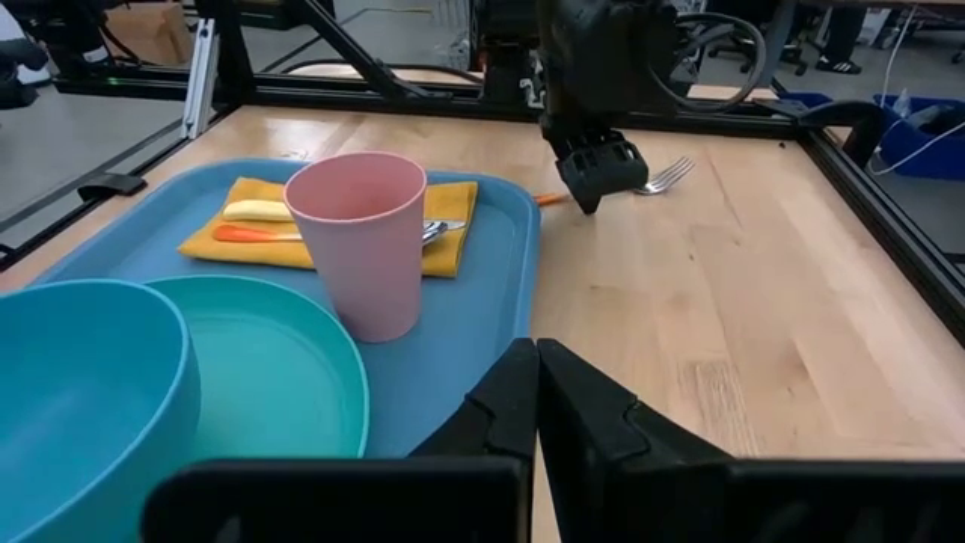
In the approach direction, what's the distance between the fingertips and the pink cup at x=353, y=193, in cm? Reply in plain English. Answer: 21.2 centimeters forward.
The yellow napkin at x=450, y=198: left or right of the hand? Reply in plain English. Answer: Hmm, left.
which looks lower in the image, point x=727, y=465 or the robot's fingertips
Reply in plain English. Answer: In the image, point x=727, y=465 appears lower than the robot's fingertips.
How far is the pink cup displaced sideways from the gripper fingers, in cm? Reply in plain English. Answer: My estimate is 9.4 centimeters left.
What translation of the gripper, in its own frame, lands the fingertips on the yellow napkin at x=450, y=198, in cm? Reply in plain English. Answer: Move the gripper 4.3 centimeters left, 3.4 centimeters down and 34.7 centimeters forward.
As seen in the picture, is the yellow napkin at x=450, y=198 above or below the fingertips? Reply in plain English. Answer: The yellow napkin at x=450, y=198 appears above the fingertips in the picture.
